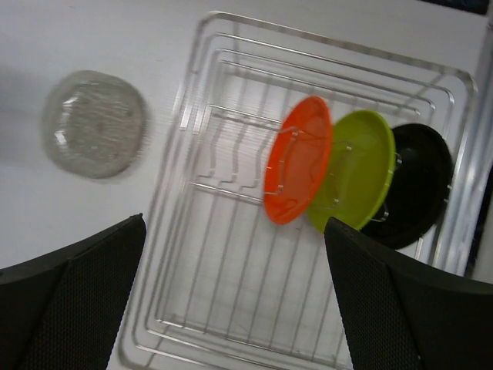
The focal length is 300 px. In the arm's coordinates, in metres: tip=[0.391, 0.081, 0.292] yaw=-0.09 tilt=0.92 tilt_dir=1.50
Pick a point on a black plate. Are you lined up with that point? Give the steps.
Black plate: pixel (412, 185)
Where the gripper would land if lowered straight down: (247, 207)
Gap right in the picture ≈ 0.179 m
Gap up in the picture ≈ 0.028 m
Picture right, in the arm's axes = (cos(yaw), sin(yaw)) = (cos(-0.09), sin(-0.09)) = (0.996, -0.090)
Picture up, in the arm's axes = (-sin(yaw), cos(yaw)) = (0.090, 0.996)
Move = gap right * picture right + gap up * picture up = 0.179 * (0.996, -0.090) + 0.028 * (0.090, 0.996) = (0.181, 0.012) m
Target = tip + move = (0.391, 0.081) + (0.181, 0.012) = (0.572, 0.093) m
Distance to move = sqrt(0.181^2 + 0.012^2) = 0.181 m
Lined up (within 0.02 m)? 0.181 >= 0.02, so no
